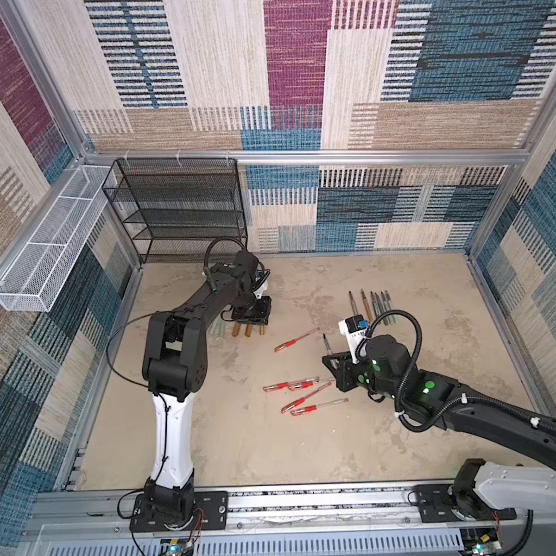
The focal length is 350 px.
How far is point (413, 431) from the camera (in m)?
0.576
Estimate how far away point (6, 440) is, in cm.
70.2
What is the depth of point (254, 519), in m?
0.740
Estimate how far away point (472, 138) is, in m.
0.947
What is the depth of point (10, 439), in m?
0.709
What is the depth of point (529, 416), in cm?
49.0
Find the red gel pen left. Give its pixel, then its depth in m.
(289, 386), 0.921 m
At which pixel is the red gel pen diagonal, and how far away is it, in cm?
(299, 401), 89.7 cm
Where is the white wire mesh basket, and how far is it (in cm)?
(31, 281), 71.3 cm
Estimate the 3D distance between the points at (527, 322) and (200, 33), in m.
1.099
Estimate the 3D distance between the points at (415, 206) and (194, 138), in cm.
69.5
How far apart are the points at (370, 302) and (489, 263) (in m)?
0.445
